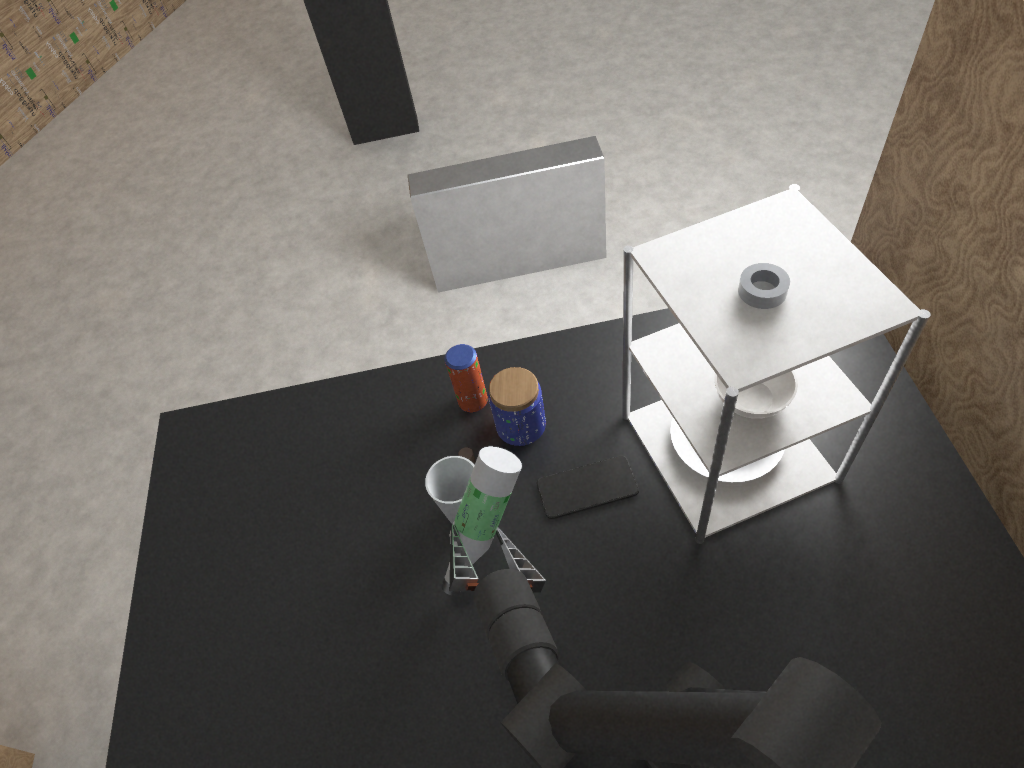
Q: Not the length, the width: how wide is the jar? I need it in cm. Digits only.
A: 8.1
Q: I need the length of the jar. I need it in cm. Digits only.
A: 13.2
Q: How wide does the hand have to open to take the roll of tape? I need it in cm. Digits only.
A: 5.5
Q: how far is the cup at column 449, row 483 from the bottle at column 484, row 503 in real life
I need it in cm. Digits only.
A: 18.8
